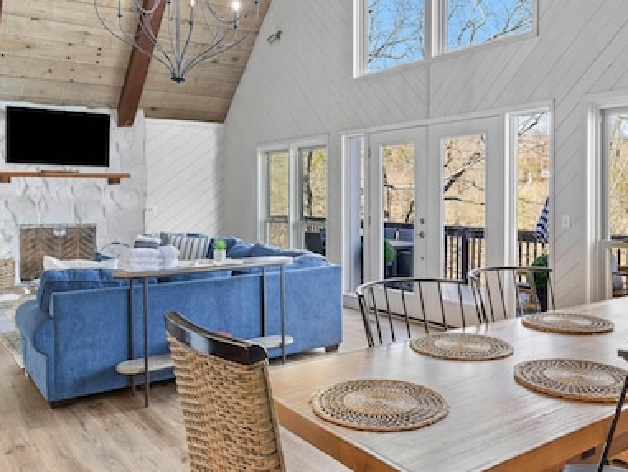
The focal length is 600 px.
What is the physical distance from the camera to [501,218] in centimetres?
494

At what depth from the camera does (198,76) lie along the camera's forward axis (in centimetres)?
797

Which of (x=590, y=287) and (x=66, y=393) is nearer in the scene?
(x=66, y=393)

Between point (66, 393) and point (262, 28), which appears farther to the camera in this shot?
point (262, 28)

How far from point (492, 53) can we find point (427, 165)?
1.20 metres

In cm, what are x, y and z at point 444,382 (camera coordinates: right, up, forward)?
(37, -42, 172)

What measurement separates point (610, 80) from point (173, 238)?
480 centimetres

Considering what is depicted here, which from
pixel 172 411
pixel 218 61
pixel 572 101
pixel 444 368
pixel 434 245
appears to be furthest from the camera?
pixel 218 61

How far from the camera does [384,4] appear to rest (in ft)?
19.7

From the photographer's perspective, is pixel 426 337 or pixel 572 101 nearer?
pixel 426 337

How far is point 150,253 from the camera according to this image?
3758 millimetres

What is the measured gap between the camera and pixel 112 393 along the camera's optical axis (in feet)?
12.7

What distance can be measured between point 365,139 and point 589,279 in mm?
2757

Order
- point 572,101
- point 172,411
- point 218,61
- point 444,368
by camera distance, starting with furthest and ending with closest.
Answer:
1. point 218,61
2. point 572,101
3. point 172,411
4. point 444,368

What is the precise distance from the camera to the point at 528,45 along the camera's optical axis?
179 inches

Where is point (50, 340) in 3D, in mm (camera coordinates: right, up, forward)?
(-1520, -598, 3529)

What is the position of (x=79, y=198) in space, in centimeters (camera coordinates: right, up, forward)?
(-310, 50, 797)

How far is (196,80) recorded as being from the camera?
802cm

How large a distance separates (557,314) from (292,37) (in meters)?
5.51

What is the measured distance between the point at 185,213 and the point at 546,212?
5.56 meters

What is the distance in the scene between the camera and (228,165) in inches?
350

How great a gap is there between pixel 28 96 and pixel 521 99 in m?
5.93

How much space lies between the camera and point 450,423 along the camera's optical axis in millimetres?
1427
